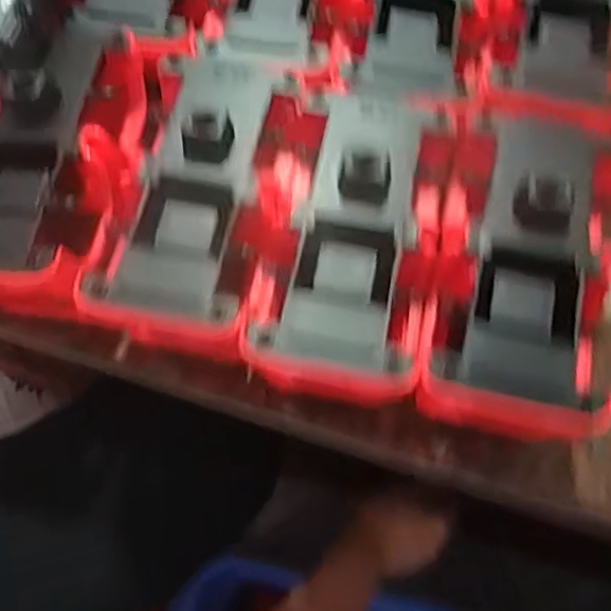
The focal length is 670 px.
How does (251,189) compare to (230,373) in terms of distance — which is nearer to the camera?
(251,189)

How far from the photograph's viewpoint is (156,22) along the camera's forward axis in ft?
1.20

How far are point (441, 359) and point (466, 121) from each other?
0.13 m

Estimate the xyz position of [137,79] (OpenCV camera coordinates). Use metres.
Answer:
(-0.091, -0.122, 0.357)

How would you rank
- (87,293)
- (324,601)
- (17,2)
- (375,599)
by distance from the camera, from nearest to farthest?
(87,293)
(17,2)
(324,601)
(375,599)

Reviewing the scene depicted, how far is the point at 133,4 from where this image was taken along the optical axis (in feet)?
1.22

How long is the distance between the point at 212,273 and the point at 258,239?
2.8 centimetres

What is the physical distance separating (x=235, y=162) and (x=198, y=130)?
2.3 centimetres

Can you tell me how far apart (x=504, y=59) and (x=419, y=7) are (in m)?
0.06

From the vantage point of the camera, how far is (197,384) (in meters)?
0.38

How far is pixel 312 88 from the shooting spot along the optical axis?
1.137 feet

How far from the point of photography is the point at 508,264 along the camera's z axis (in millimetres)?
305

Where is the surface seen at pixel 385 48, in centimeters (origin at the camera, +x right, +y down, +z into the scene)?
(4.3, -13.7, 35.5)

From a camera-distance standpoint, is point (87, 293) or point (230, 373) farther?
point (230, 373)

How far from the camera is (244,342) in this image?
0.945 ft

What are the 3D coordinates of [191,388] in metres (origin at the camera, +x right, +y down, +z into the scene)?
(-0.065, 0.047, 0.380)

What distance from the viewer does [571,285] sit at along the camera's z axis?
299mm

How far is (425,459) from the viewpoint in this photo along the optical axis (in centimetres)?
36.6

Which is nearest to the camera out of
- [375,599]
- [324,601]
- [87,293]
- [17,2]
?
[87,293]

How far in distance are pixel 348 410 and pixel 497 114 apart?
6.73 inches

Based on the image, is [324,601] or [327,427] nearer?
[327,427]

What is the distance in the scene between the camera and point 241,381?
0.37m

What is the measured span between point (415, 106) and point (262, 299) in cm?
13.1
